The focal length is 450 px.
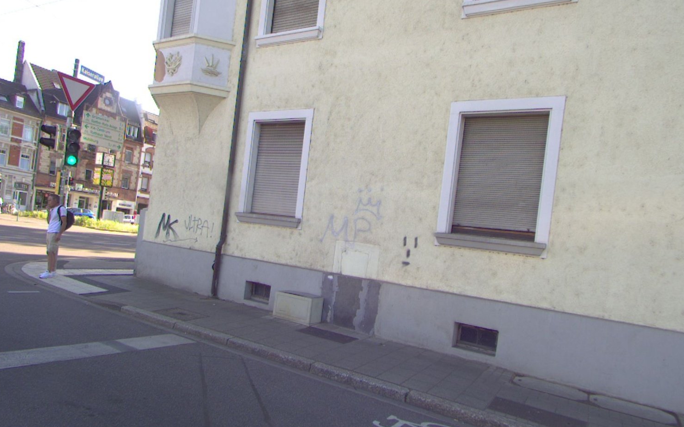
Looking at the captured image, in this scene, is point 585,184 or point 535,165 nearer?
point 585,184

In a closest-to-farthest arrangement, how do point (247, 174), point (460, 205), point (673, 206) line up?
point (673, 206) → point (460, 205) → point (247, 174)

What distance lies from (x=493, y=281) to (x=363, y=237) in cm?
215

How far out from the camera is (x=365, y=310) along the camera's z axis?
7248 mm

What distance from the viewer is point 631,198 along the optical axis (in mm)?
5753

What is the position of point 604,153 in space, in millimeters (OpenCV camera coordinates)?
(3347, -731, 5966)

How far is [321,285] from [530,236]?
3.36 metres

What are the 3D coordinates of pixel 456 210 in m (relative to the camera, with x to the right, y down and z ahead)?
(1.72, -0.03, 6.94)

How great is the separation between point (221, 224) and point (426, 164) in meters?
4.34

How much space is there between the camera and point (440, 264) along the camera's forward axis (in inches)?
269

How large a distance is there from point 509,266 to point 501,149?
1.63 m

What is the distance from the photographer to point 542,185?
628cm

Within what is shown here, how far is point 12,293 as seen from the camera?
7403 mm

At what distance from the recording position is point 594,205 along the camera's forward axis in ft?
19.5

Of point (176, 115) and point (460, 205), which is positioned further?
point (176, 115)

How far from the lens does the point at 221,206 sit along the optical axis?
916 centimetres

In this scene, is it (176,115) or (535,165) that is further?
(176,115)

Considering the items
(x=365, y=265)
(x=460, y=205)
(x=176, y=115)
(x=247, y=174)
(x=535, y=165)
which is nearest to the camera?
(x=535, y=165)

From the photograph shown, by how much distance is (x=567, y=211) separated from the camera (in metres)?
6.09

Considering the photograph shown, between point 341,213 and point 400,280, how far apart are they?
1.52 meters

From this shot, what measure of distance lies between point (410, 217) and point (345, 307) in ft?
5.78

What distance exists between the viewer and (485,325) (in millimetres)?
6345

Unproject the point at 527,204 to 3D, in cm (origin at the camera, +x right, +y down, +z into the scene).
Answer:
(259, -11, 647)
